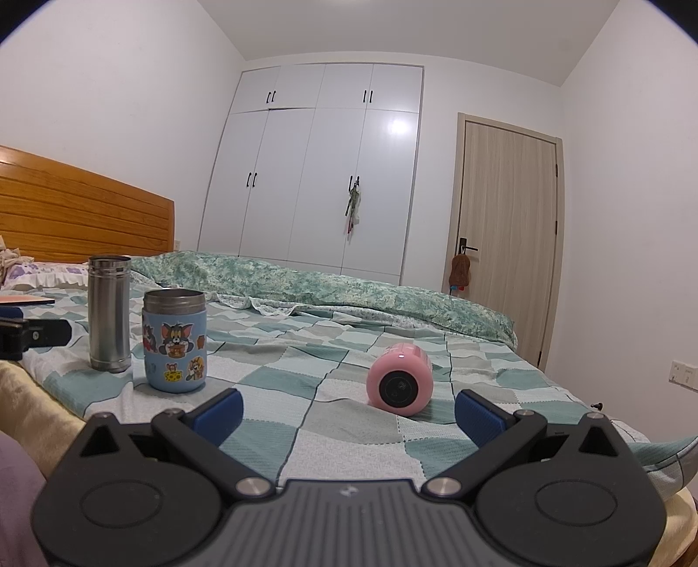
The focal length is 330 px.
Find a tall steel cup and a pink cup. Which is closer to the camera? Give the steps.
Tall steel cup: pixel (110, 272), depth: about 31.2 cm
Pink cup: pixel (401, 380), depth: about 36.9 cm
Depths: 31.2 < 36.9
Closer: tall steel cup
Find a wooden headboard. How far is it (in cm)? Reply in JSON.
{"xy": [90, 223], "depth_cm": 132.5}
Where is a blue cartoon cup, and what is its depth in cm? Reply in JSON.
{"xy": [173, 313], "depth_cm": 31.4}
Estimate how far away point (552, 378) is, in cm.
208.6
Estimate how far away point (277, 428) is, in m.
0.290
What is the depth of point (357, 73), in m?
2.270
